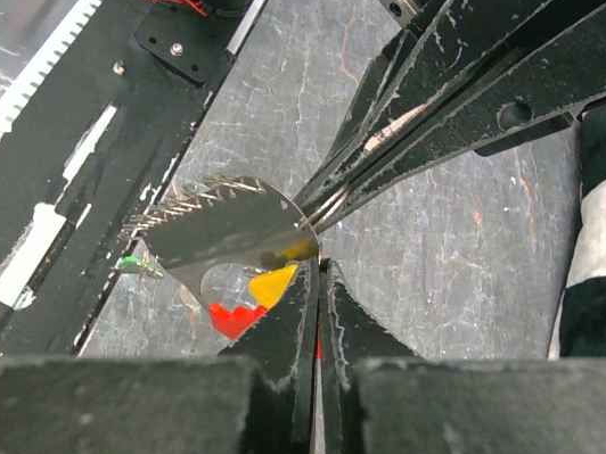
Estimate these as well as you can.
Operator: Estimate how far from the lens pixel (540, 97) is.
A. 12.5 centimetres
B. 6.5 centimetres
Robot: A
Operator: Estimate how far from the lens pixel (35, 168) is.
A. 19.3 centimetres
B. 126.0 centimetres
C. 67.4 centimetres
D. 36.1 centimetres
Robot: D
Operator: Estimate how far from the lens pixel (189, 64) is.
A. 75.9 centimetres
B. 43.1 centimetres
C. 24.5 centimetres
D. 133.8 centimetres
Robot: B
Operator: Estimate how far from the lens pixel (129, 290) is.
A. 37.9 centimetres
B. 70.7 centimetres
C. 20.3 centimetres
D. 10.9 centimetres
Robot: A
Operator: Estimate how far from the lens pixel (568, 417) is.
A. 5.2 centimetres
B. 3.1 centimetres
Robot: B
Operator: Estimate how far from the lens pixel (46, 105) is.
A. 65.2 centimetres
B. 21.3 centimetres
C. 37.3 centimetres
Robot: C
